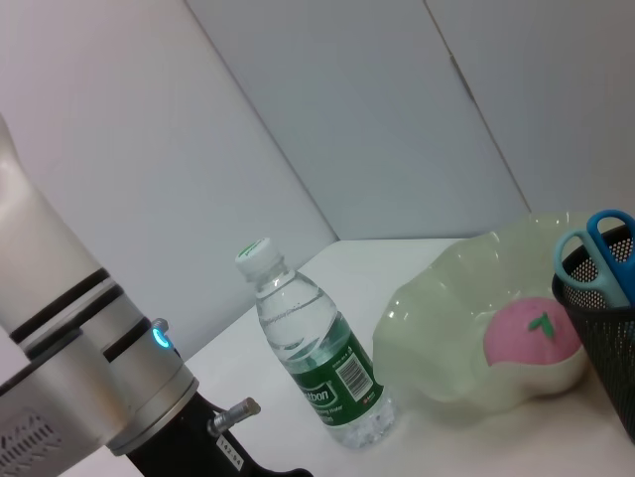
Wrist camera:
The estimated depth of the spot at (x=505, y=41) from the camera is 0.514 meters.
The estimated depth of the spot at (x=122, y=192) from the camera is 0.846 meters.
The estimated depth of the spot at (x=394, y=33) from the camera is 0.601 meters.
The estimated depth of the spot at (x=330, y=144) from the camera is 0.813 meters.
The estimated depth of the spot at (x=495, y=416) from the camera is 0.425 meters.
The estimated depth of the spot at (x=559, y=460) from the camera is 0.363 meters.
